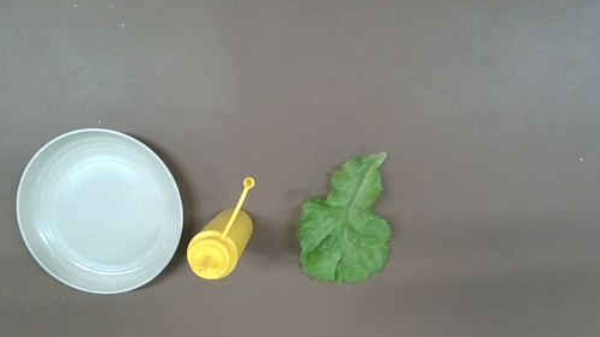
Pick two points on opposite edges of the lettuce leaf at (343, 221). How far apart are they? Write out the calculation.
Physical span: about 13.9 cm
Edges: (340, 168), (347, 281)
Span in the image = sqrt((347 - 340)^2 + (281 - 168)^2) = 113 px
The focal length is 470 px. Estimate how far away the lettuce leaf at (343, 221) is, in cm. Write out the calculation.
Depth = focal length * physical span / span in the image = 470 * 13.9 / 113 = 57.8 cm
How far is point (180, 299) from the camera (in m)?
0.586
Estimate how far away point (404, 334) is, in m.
0.590
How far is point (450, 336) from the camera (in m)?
0.590
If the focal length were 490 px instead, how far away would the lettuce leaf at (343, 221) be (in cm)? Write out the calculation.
Depth = focal length * physical span / span in the image = 490 * 13.9 / 113 = 60.3 cm
